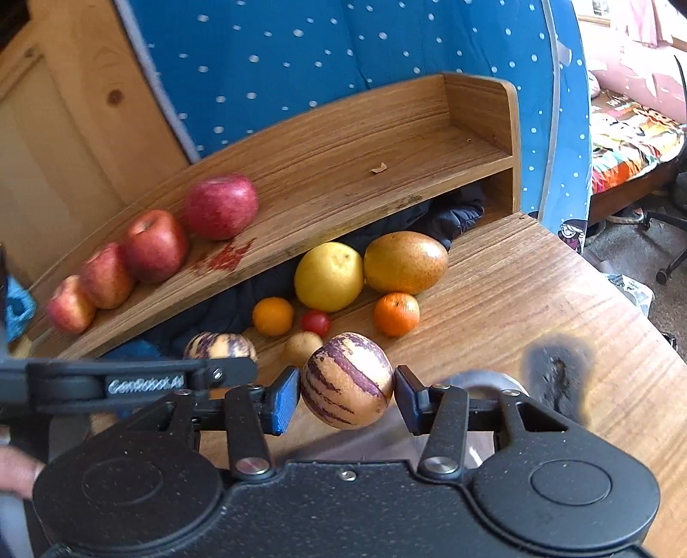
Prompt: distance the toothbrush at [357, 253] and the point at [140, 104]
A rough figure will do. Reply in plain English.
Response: I don't see any toothbrush in this image.

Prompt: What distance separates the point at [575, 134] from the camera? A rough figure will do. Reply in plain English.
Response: Its depth is about 296 mm.

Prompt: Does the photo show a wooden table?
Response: yes

